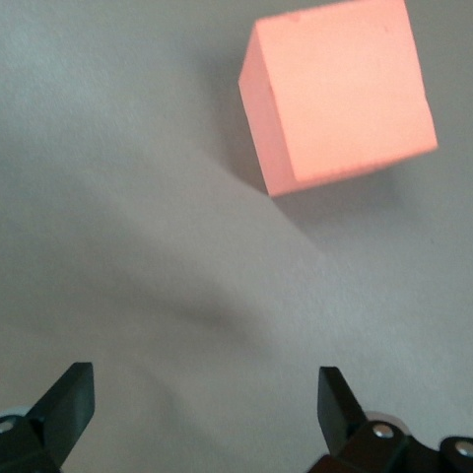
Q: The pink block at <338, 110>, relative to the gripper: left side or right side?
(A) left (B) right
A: B
